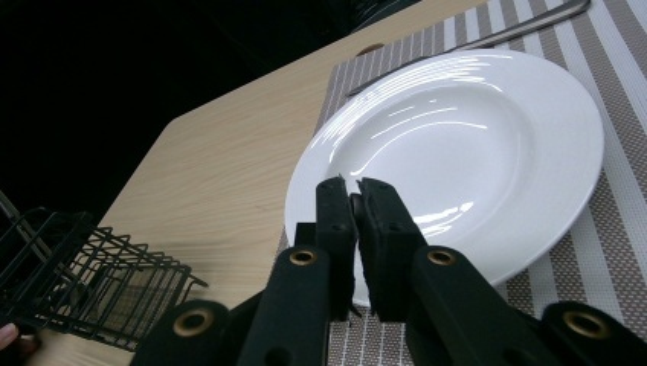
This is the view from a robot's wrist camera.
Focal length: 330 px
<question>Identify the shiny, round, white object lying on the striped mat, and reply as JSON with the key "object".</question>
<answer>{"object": "plate"}</answer>
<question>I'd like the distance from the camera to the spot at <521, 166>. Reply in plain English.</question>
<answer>From the look of it, the spot at <521, 166> is 0.201 m from the camera.</answer>
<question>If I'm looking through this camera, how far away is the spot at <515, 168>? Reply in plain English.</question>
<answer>The camera is separated from the spot at <515, 168> by 0.206 m.</answer>
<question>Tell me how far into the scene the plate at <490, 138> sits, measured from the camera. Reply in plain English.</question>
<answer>The scene depth at the plate at <490, 138> is 0.238 m.</answer>
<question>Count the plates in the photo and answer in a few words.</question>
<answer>One plate</answer>
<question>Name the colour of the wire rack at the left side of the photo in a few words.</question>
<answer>Black</answer>
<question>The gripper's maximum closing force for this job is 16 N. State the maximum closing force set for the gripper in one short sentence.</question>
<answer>The maximum closing force is 16 N.</answer>
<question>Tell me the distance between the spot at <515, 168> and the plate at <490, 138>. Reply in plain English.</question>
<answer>Taking depth into account, the spot at <515, 168> and the plate at <490, 138> are 0.040 m apart.</answer>
